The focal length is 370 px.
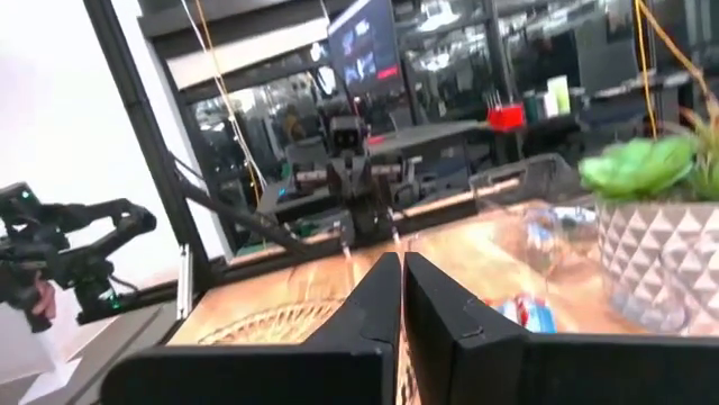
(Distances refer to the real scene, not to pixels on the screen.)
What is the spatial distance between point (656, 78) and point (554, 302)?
2570mm

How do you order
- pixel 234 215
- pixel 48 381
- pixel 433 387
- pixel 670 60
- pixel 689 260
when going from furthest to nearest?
pixel 670 60
pixel 48 381
pixel 234 215
pixel 689 260
pixel 433 387

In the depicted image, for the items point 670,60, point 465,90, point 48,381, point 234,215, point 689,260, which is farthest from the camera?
point 465,90

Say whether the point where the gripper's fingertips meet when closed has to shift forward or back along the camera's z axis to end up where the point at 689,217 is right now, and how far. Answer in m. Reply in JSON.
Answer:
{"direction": "forward", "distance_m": 0.187}

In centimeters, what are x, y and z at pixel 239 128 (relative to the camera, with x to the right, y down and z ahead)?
(-129.7, -75.1, 366.4)

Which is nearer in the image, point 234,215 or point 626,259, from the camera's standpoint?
point 626,259

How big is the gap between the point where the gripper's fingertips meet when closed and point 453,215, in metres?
0.717

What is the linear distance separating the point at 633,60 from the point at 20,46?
5.282 metres

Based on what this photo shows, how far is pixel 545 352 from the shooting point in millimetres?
35

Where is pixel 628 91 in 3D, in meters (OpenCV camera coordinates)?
(1.655, -0.707, 2.285)

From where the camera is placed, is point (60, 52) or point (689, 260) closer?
point (689, 260)

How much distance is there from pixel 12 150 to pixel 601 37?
16.701ft

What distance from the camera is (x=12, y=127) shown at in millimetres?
2520

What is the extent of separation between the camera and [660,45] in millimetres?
2931

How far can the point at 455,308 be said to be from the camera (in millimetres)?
69

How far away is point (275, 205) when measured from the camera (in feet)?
3.756

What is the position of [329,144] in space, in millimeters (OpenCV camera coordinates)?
(-66, -101, 630)

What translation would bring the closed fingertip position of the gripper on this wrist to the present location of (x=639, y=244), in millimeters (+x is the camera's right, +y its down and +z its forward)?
(236, 19, 218)

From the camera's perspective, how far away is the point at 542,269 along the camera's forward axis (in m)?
0.495

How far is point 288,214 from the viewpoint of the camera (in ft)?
3.754

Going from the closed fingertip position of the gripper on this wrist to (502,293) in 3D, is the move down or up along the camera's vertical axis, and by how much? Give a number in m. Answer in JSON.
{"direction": "down", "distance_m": 0.099}

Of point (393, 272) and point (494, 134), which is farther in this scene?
point (494, 134)

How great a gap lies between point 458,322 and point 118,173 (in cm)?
384.7

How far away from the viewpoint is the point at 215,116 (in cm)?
362.6

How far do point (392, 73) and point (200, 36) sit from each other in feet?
11.201

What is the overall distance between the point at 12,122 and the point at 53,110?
0.299 m

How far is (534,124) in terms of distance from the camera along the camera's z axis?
7.710ft
